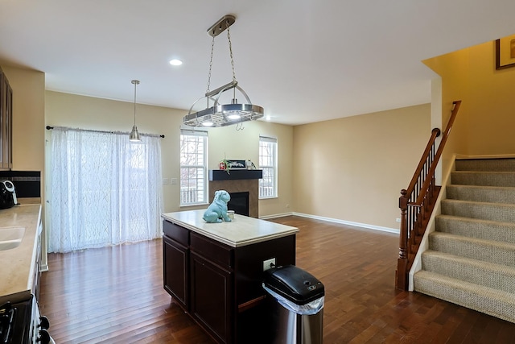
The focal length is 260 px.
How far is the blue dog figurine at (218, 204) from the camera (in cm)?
248.2
